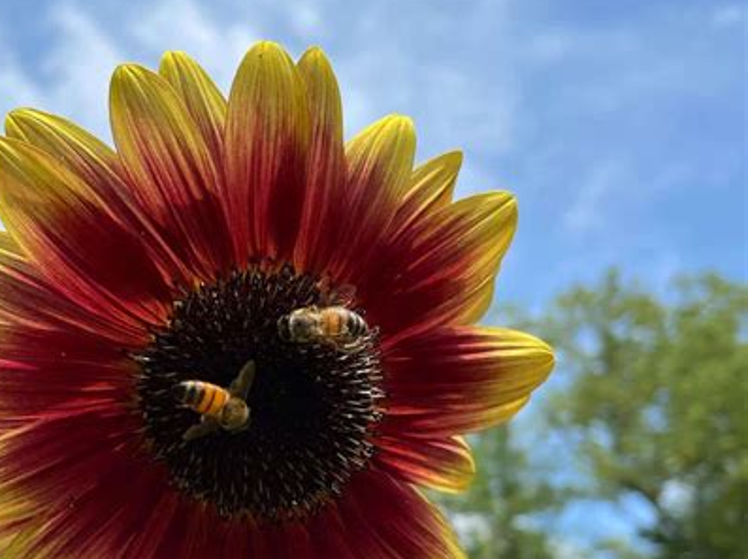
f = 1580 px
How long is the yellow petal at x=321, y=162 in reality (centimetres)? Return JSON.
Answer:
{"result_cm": 3.5}
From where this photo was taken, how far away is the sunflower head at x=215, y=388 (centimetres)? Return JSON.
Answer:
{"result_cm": 24.7}
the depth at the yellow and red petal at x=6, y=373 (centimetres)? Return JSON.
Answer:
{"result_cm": 24.6}
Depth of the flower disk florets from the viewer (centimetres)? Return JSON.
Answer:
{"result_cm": 26.6}
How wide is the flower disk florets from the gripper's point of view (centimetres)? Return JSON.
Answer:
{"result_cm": 4.2}
